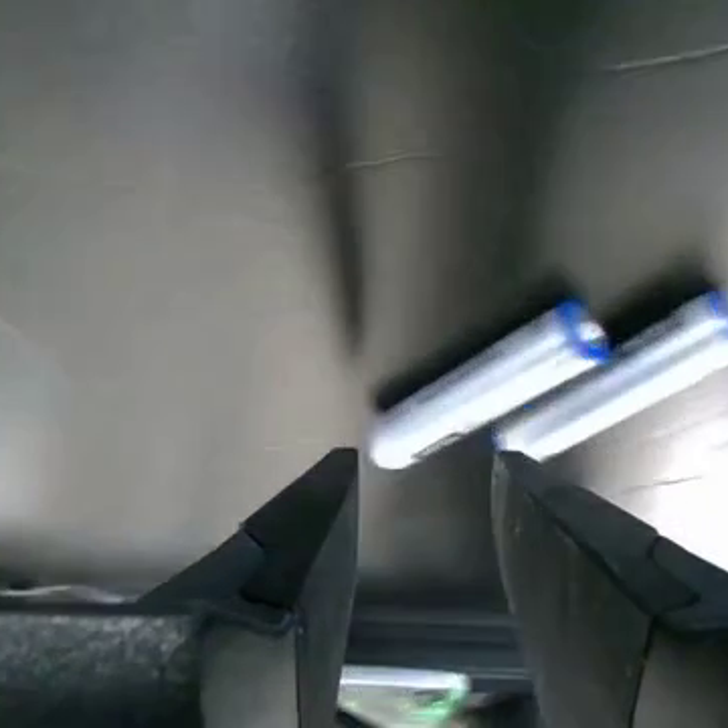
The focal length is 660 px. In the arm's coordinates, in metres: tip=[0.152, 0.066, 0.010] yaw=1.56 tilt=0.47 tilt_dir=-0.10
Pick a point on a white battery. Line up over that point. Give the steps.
White battery: at (557, 346)
Going straight down, the gripper lands at: (427, 422)
Gap right in the picture ~ 0.020 m
Gap up in the picture ~ 0.020 m
Picture right, in the arm's axes = (cos(yaw), sin(yaw)) = (cos(1.56), sin(1.56)) = (0.011, 1.000)
Picture up, in the arm's axes = (-sin(yaw), cos(yaw)) = (-1.000, 0.011)
Move = gap right * picture right + gap up * picture up = 0.020 * (0.011, 1.000) + 0.020 * (-1.000, 0.011) = (-0.020, 0.020) m
Target = tip + move = (0.152, 0.066) + (-0.020, 0.020) = (0.132, 0.086) m
Length of the move = sqrt((-0.020)**2 + 0.020**2) = 0.028 m
Lined up already (within 0.02 m)? 0.028 >= 0.02, so no
